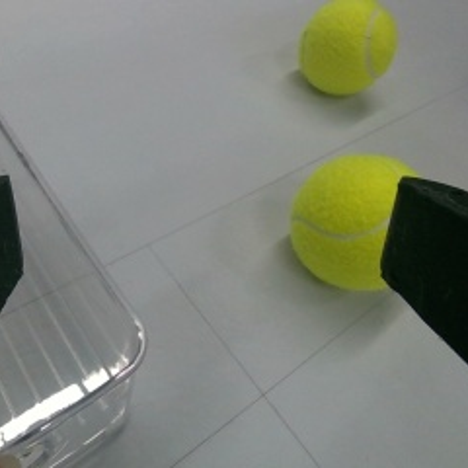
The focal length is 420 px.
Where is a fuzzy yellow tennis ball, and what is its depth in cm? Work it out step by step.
Position in the image: (350, 36)
Opposite edges: (299, 47), (394, 47)
Size in pixels = 394 - 299 = 95 px
True size ≈ 6.3 cm
Distance = focal length * true size / size in pixels = 420 * 6.3 / 95 = 27.9 cm
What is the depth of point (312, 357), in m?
0.189
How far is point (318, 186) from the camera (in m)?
0.194
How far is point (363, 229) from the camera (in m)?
0.178
